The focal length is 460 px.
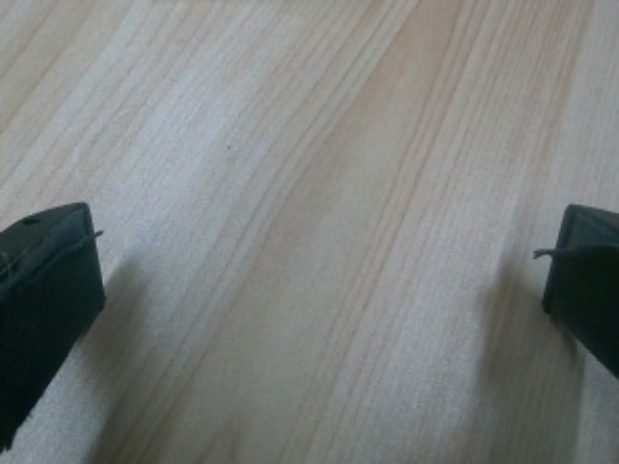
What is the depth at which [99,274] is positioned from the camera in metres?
0.090

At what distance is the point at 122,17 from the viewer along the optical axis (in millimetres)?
124

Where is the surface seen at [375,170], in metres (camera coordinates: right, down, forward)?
(0.016, -0.015, 0.109)

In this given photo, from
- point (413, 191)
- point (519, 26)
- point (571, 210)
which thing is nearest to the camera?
point (571, 210)

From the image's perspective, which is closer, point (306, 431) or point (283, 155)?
point (306, 431)

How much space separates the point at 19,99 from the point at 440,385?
0.121 meters

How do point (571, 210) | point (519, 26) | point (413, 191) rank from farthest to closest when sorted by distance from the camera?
point (519, 26)
point (413, 191)
point (571, 210)

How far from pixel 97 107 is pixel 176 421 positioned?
0.078 metres

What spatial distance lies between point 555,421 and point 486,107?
0.242ft

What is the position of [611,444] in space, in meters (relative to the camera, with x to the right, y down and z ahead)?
(0.057, 0.040, 0.089)

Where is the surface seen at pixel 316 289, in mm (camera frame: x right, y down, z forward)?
(1, 12, 97)

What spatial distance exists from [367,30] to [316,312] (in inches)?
3.14

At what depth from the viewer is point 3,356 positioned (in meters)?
0.060

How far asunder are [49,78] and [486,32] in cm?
11.9

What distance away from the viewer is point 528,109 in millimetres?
118

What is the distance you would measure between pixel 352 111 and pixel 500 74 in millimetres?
42

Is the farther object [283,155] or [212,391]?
[283,155]

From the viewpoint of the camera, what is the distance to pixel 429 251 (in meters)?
0.102

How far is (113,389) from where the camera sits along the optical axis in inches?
3.45

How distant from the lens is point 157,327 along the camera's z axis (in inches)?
3.65

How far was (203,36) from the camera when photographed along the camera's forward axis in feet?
0.401

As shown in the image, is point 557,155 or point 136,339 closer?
point 136,339

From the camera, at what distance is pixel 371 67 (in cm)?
12.1
